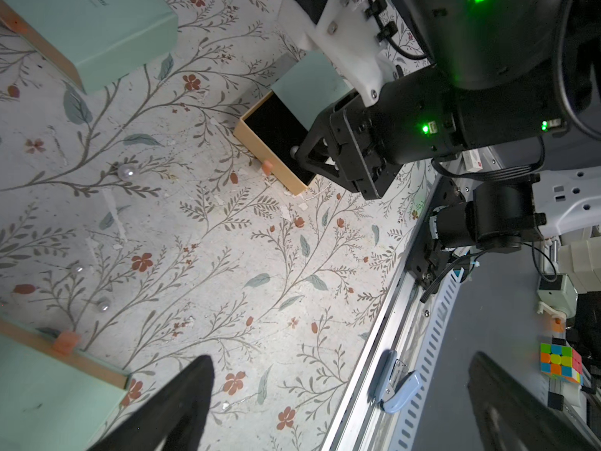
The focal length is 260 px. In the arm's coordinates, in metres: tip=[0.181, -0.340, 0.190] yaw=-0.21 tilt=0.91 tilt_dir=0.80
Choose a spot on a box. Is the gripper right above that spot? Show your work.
Box: pixel (98, 32)
Going straight down, the gripper lands at: (231, 326)
Offset right in the image ~ -0.119 m
Offset up in the image ~ 0.194 m
Image right, in the arm's axes = (cos(yaw), sin(yaw)) = (cos(-0.21), sin(-0.21)) = (0.978, -0.208)
Image up, in the arm's axes = (-sin(yaw), cos(yaw)) = (0.208, 0.978)
Move = offset right * image right + offset up * image up = -0.119 * (0.978, -0.208) + 0.194 * (0.208, 0.978) = (-0.076, 0.214) m
New position = tip + move = (0.181, -0.340) + (-0.076, 0.214) = (0.105, -0.126) m
Distance to move = sqrt((-0.076)**2 + 0.214**2) = 0.227 m
Lined up (within 0.02 m)? 0.227 >= 0.02, so no
